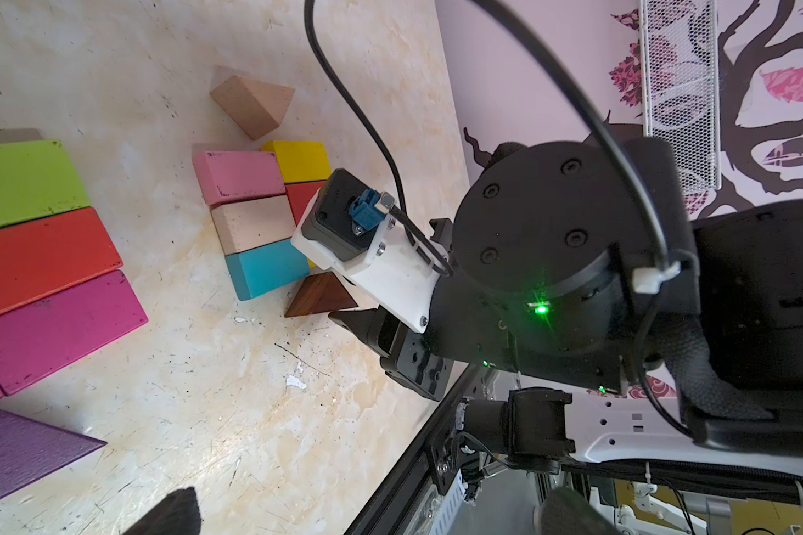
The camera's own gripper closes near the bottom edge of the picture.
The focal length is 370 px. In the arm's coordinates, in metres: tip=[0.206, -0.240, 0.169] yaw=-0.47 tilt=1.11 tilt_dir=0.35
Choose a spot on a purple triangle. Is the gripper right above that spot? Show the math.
Purple triangle: pixel (6, 450)
Spot straight below the gripper: (116, 458)
Gap right in the image: about -0.048 m
Gap up in the image: about 0.010 m
Image right, in the arm's axes = (cos(yaw), sin(yaw)) = (cos(-0.47), sin(-0.47)) = (0.892, -0.453)
Image up, in the arm's axes = (-sin(yaw), cos(yaw)) = (0.453, 0.892)
Move = gap right * image right + gap up * image up = -0.048 * (0.892, -0.453) + 0.010 * (0.453, 0.892) = (-0.038, 0.031) m
New position = tip + move = (0.206, -0.240) + (-0.038, 0.031) = (0.168, -0.209) m
Distance to move = sqrt((-0.038)^2 + 0.031^2) = 0.049 m
Lined up (within 0.02 m)? 0.049 >= 0.02, so no
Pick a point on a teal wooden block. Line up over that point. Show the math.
Teal wooden block: pixel (273, 265)
Spot straight below the gripper: (116, 458)
Gap right in the image: about 0.077 m
Gap up in the image: about 0.114 m
Image right, in the arm's axes = (cos(yaw), sin(yaw)) = (cos(-0.47), sin(-0.47)) = (0.892, -0.453)
Image up, in the arm's axes = (-sin(yaw), cos(yaw)) = (0.453, 0.892)
Move = gap right * image right + gap up * image up = 0.077 * (0.892, -0.453) + 0.114 * (0.453, 0.892) = (0.120, 0.067) m
New position = tip + move = (0.206, -0.240) + (0.120, 0.067) = (0.326, -0.173) m
Distance to move = sqrt(0.120^2 + 0.067^2) = 0.137 m
Lined up to begin with (within 0.02 m)? 0.137 >= 0.02, so no
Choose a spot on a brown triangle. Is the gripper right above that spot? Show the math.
Brown triangle: pixel (320, 297)
Spot straight below the gripper: (116, 458)
Gap right in the image: about 0.117 m
Gap up in the image: about 0.099 m
Image right, in the arm's axes = (cos(yaw), sin(yaw)) = (cos(-0.47), sin(-0.47)) = (0.892, -0.453)
Image up, in the arm's axes = (-sin(yaw), cos(yaw)) = (0.453, 0.892)
Move = gap right * image right + gap up * image up = 0.117 * (0.892, -0.453) + 0.099 * (0.453, 0.892) = (0.149, 0.035) m
New position = tip + move = (0.206, -0.240) + (0.149, 0.035) = (0.355, -0.205) m
Distance to move = sqrt(0.149^2 + 0.035^2) = 0.153 m
Lined up (within 0.02 m)? 0.153 >= 0.02, so no
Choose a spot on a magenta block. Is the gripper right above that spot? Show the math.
Magenta block: pixel (42, 336)
Spot straight below the gripper: (116, 458)
Gap right in the image: about -0.041 m
Gap up in the image: about 0.052 m
Image right, in the arm's axes = (cos(yaw), sin(yaw)) = (cos(-0.47), sin(-0.47)) = (0.892, -0.453)
Image up, in the arm's axes = (-sin(yaw), cos(yaw)) = (0.453, 0.892)
Move = gap right * image right + gap up * image up = -0.041 * (0.892, -0.453) + 0.052 * (0.453, 0.892) = (-0.013, 0.065) m
New position = tip + move = (0.206, -0.240) + (-0.013, 0.065) = (0.193, -0.175) m
Distance to move = sqrt((-0.013)^2 + 0.065^2) = 0.066 m
Lined up (within 0.02 m)? 0.066 >= 0.02, so no
